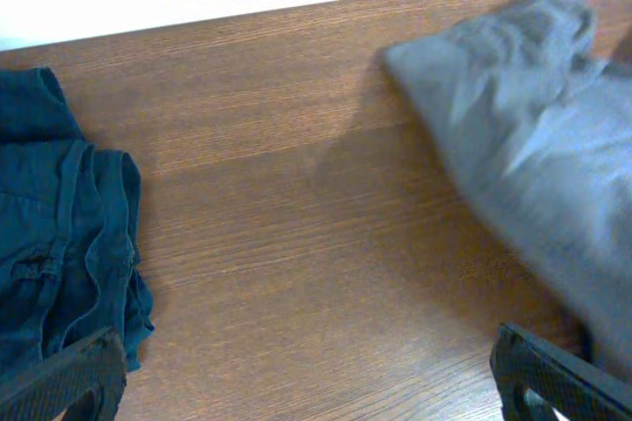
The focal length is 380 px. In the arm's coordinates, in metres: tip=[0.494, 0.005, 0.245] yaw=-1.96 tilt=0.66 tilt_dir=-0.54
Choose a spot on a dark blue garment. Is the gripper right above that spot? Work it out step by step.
Dark blue garment: at (6, 234)
Going straight down, the gripper lands at: (276, 303)
Gap right in the image: about -0.211 m
Gap up in the image: about 0.051 m
Image right, in the arm's axes = (cos(yaw), sin(yaw)) = (cos(-1.96), sin(-1.96)) = (-0.379, -0.925)
Image up, in the arm's axes = (-sin(yaw), cos(yaw)) = (0.925, -0.379)
Move = gap right * image right + gap up * image up = -0.211 * (-0.379, -0.925) + 0.051 * (0.925, -0.379) = (0.127, 0.176) m
Target = tip + move = (0.494, 0.005) + (0.127, 0.176) = (0.621, 0.181) m
Length of the move = sqrt(0.127^2 + 0.176^2) = 0.217 m
Lined up (within 0.02 m)? 0.217 >= 0.02, so no
